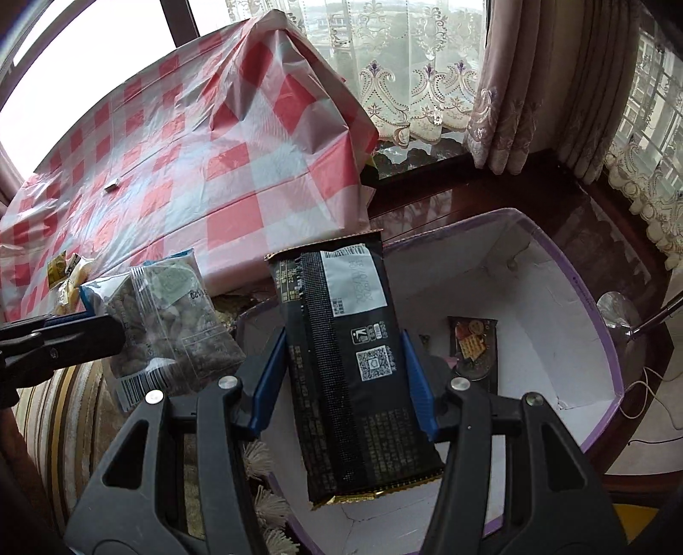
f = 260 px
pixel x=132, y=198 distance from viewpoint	290 mm
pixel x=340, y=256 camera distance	131 mm
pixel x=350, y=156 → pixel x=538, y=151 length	1433 mm
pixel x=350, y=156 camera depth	225 mm
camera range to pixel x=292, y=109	247 mm
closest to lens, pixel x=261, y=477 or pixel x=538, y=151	pixel x=261, y=477
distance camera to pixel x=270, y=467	139 mm
